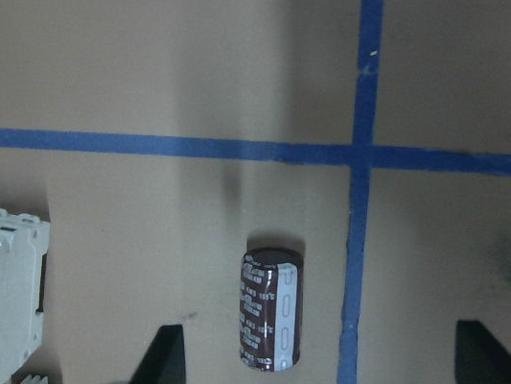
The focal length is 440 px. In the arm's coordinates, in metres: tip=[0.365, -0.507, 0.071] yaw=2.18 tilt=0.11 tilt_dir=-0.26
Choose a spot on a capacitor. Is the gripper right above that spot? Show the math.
Capacitor: pixel (271, 308)
Where the gripper would land: (317, 263)
Offset right in the image ≈ -0.020 m
Offset up in the image ≈ -0.009 m
Image right, in the arm's axes = (cos(yaw), sin(yaw)) = (cos(2.18), sin(2.18)) = (-0.572, 0.820)
Image up, in the arm's axes = (-sin(yaw), cos(yaw)) = (-0.820, -0.572)
Move = offset right × image right + offset up × image up = -0.020 × (-0.572, 0.820) + (-0.009) × (-0.820, -0.572) = (0.019, -0.011) m
New position = tip + move = (0.365, -0.507) + (0.019, -0.011) = (0.384, -0.518) m
Length of the move = √(0.019² + (-0.011)²) = 0.022 m
Lined up (within 0.02 m)? 0.022 ≥ 0.02, so no
